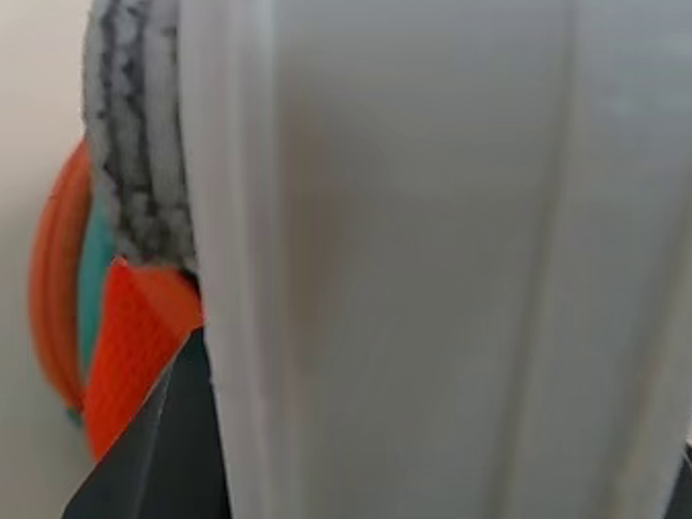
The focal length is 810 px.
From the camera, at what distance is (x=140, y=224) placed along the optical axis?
2.54 inches

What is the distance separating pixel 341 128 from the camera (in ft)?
0.191

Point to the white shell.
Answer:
(479, 286)

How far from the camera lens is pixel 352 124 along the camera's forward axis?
5.8 centimetres

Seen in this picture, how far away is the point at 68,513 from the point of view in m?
0.062

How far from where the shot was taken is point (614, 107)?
0.192 ft
